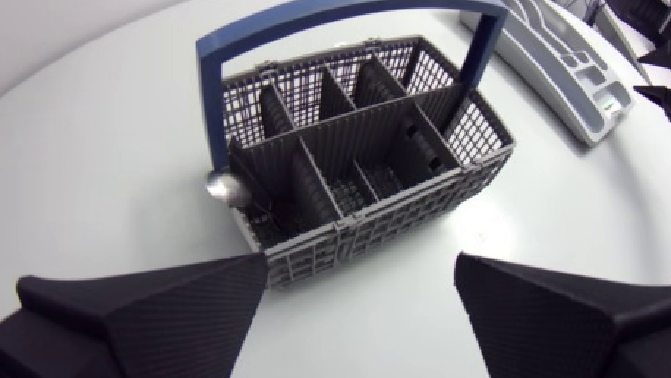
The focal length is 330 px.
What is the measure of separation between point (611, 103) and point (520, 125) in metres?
0.301

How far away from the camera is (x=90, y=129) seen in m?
0.350

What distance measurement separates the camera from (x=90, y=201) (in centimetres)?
30.6

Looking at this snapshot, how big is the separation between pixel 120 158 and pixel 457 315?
1.332ft

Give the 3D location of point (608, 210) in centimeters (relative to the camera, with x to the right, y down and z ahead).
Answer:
(39.4, 3.5, 36.2)

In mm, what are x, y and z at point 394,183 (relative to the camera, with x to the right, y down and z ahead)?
(58, -5, 319)

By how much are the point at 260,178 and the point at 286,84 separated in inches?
3.62

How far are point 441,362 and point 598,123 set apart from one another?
459mm

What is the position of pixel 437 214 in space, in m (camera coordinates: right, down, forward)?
(0.098, 0.025, 0.308)

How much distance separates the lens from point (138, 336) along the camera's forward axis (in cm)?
4.9

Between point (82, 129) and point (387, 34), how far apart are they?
47.6 centimetres

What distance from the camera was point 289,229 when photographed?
0.965 feet

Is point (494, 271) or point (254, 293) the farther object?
point (254, 293)

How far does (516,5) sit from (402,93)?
48.9cm

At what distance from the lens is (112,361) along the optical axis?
1.61 inches

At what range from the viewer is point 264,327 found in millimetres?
270

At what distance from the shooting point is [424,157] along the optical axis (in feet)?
0.869

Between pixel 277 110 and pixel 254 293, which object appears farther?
pixel 277 110

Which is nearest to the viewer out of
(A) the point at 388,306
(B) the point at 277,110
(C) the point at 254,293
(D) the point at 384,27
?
(C) the point at 254,293

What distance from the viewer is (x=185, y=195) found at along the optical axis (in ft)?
1.059

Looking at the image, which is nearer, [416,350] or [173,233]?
[416,350]

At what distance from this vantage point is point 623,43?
2.458 ft

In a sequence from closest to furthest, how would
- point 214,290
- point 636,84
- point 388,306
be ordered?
point 214,290 → point 388,306 → point 636,84
